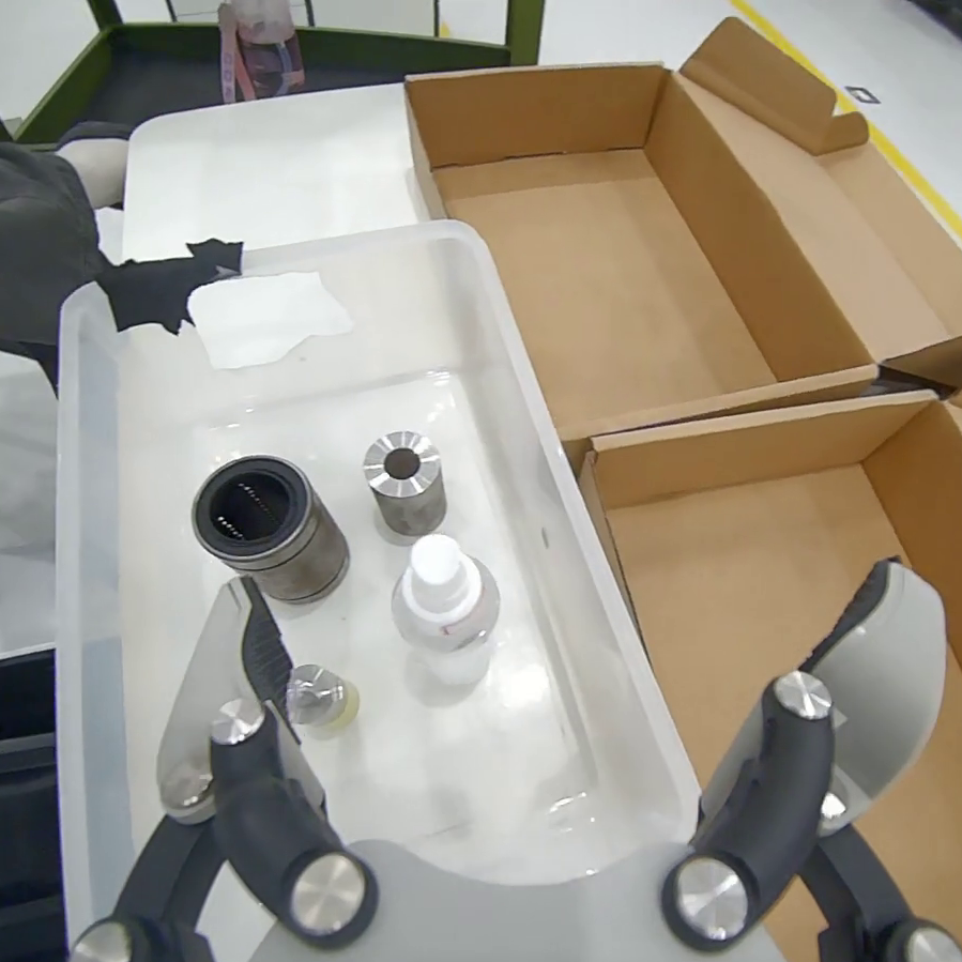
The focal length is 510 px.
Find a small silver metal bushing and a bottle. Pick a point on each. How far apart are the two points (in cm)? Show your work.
Small silver metal bushing: at (401, 464), depth ≈ 26.7 cm
Bottle: at (448, 637), depth ≈ 18.2 cm
Offset in the image plane ≈ 8.4 cm
Depth offset = 26.7 − 18.2 = 8.5 cm
Distance = √(offset in the image plane² + depth offset²) = √(8.4² + 8.5²) = 12.0 cm
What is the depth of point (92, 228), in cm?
44.3
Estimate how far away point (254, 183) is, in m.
0.398
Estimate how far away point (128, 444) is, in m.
0.298
